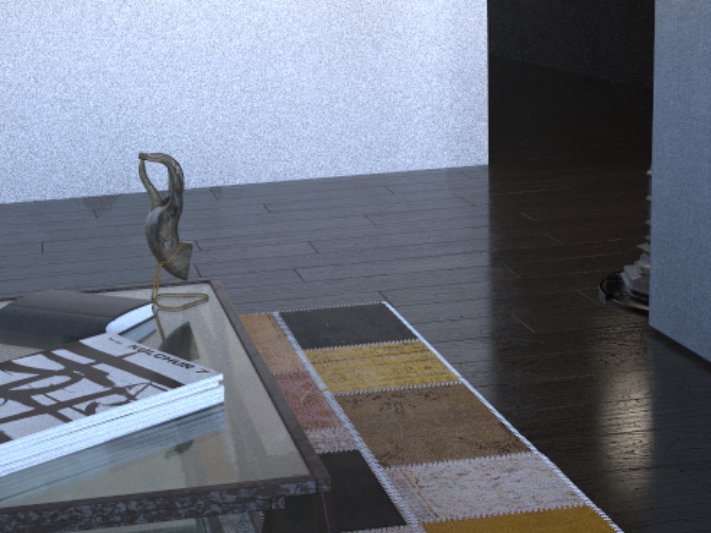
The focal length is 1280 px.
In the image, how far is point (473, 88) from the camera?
16.3 ft

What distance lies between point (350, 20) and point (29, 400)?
11.9 feet

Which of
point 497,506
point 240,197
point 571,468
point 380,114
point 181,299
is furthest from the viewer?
point 380,114

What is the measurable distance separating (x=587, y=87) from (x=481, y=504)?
5433mm

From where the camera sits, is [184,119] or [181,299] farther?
[184,119]

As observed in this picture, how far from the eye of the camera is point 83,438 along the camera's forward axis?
1.29 m

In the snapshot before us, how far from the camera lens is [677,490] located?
7.07ft

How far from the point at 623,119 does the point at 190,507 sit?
16.8ft

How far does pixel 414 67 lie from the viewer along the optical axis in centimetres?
489

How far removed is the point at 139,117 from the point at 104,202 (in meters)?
0.35

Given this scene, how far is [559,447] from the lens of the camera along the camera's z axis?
7.66ft

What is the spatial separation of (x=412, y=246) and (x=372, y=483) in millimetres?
1693

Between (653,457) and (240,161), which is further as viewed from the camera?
(240,161)

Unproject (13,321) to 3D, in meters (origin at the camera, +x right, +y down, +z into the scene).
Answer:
(-0.46, 0.07, 1.69)

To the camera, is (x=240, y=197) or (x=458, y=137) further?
(x=458, y=137)

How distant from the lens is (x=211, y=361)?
1554mm

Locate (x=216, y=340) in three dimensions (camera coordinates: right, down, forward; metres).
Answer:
(-0.18, 0.09, 1.64)

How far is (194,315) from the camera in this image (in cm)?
175

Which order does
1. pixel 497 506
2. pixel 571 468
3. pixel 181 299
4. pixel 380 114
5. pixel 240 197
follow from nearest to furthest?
pixel 181 299, pixel 497 506, pixel 571 468, pixel 240 197, pixel 380 114

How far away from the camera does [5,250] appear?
3898 millimetres

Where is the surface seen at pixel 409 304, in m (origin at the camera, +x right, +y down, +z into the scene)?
(0.13, 0.09, 3.22)

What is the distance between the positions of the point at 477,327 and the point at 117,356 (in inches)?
64.6

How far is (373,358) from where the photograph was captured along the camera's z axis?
9.15 ft
